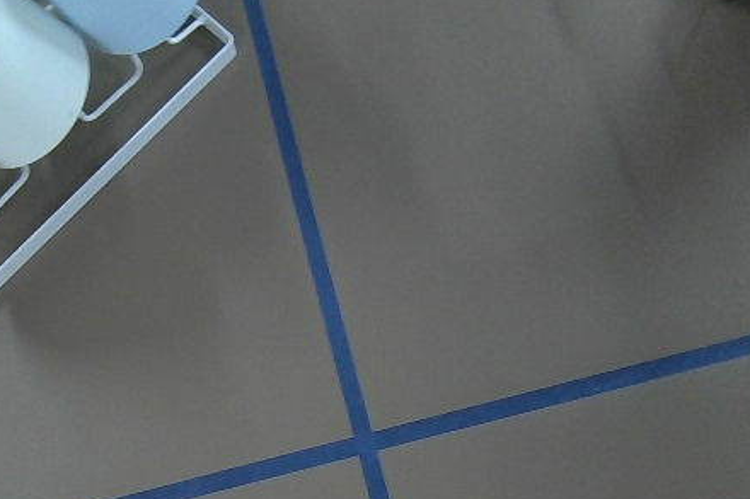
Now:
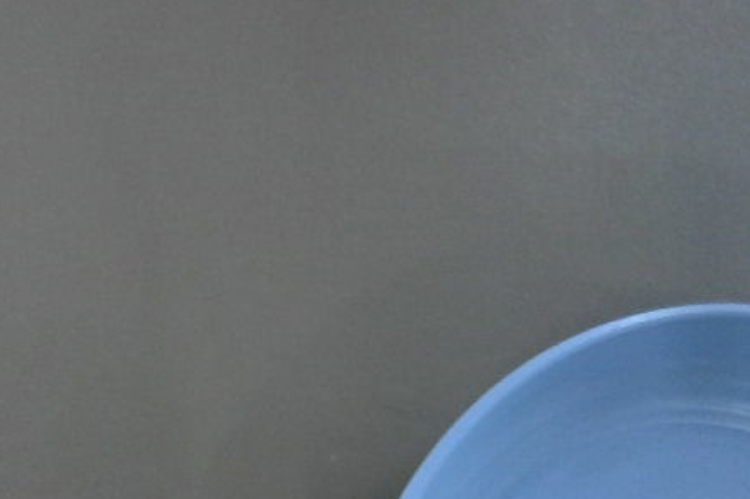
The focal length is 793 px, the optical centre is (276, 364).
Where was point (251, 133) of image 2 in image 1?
out of view
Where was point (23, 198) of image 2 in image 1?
out of view
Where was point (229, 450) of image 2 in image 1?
out of view
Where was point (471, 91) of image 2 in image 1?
[720, 486]
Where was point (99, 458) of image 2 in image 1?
out of view
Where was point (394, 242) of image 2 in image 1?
out of view
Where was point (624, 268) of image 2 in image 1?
out of view
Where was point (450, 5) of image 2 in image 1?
[692, 440]
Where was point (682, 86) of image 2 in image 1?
out of view
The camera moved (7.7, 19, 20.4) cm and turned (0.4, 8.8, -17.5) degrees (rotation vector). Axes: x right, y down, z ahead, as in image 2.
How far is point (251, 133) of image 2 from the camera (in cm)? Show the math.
Same point in image 1: out of view, so can't triangulate
Estimated depth ~ 20.3 cm
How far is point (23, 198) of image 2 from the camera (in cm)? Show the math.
Same point in image 1: out of view, so can't triangulate
Estimated depth ~ 19.3 cm
